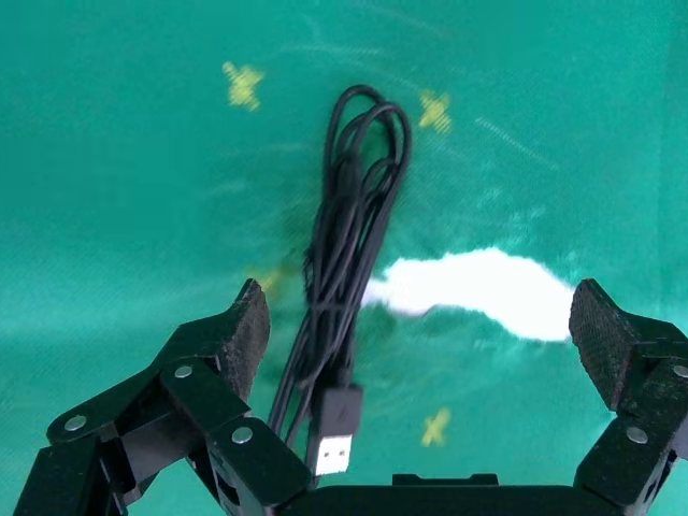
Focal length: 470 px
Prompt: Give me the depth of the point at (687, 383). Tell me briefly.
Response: The point at (687, 383) is at a depth of 0.086 metres.

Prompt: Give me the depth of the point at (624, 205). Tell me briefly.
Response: The point at (624, 205) is at a depth of 0.178 metres.

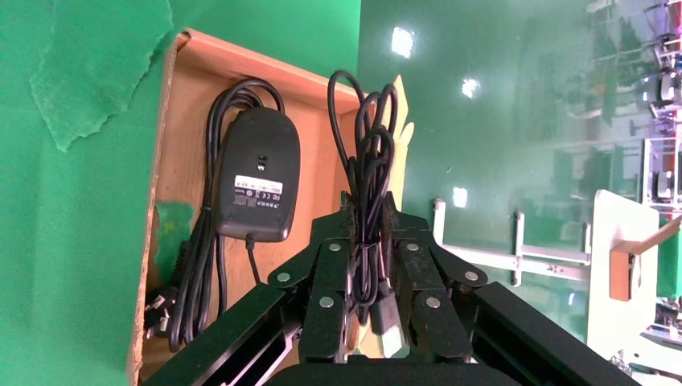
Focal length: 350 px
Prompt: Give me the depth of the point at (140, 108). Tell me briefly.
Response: The point at (140, 108) is at a depth of 0.245 metres.

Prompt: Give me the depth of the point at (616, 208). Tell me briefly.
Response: The point at (616, 208) is at a depth of 1.046 metres.

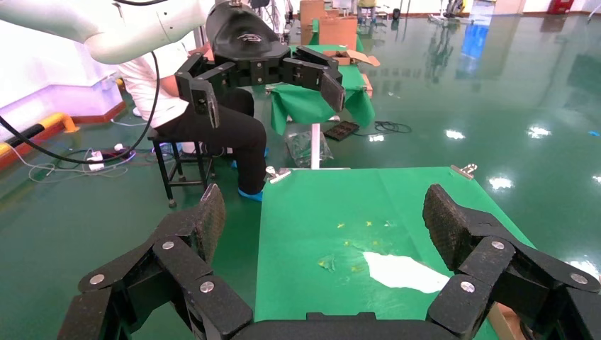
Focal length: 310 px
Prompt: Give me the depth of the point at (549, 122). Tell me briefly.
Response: The point at (549, 122) is at a depth of 2.395 metres.

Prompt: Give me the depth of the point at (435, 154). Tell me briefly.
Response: The point at (435, 154) is at a depth of 2.047 metres.

